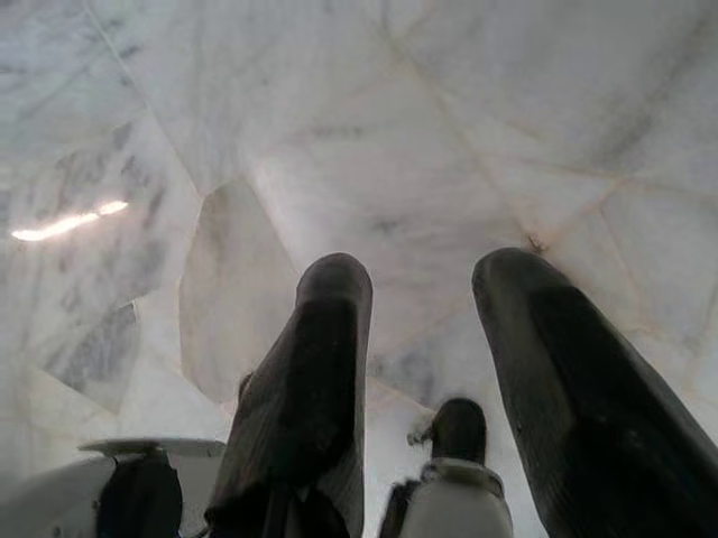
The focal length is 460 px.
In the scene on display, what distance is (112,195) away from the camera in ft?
2.682

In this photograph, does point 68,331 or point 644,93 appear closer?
point 644,93

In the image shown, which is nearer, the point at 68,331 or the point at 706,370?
the point at 706,370

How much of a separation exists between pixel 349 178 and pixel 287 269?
0.172 metres

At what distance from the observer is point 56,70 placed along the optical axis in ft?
2.915

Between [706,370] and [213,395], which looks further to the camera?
[213,395]

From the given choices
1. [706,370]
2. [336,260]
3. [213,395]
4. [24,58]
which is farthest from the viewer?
[24,58]

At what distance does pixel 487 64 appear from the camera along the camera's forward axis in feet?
2.191

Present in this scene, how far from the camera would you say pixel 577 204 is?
0.621 metres

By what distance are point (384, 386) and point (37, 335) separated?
65.7cm

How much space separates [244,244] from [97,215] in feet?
1.013

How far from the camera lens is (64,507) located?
0.308 m

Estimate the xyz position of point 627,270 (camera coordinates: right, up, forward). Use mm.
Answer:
(359, -5, 600)

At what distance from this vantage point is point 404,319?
0.658 meters

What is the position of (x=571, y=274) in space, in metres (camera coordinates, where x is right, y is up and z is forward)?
(0.290, -0.010, 0.615)

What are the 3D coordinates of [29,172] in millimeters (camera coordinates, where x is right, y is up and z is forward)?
(-642, 186, 879)

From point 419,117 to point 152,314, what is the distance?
1.792ft

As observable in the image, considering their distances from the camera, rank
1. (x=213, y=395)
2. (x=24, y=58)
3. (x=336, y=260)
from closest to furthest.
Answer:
(x=336, y=260) → (x=213, y=395) → (x=24, y=58)

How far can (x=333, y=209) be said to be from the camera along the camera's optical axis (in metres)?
0.705

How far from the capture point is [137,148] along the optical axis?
0.815 metres

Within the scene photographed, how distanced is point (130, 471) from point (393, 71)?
627 millimetres

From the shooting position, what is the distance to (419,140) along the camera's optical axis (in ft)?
2.237

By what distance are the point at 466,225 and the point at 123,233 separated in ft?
1.938
